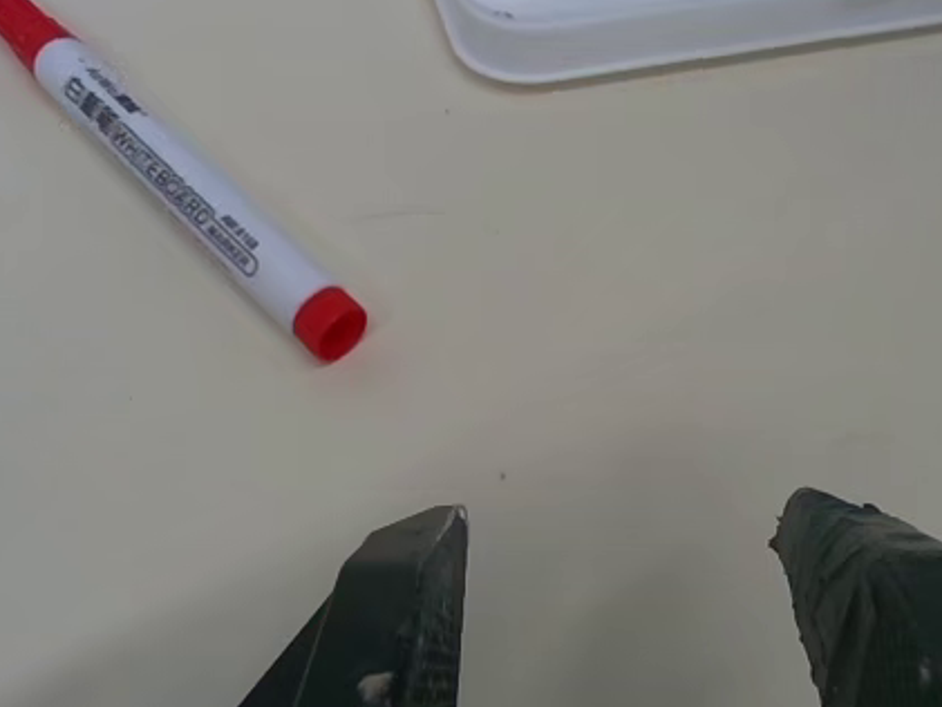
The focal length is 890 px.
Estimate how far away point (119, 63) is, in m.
0.202
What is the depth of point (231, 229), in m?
0.167
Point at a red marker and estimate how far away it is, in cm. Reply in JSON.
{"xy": [258, 253], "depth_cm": 16.5}
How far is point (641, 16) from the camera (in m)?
0.212
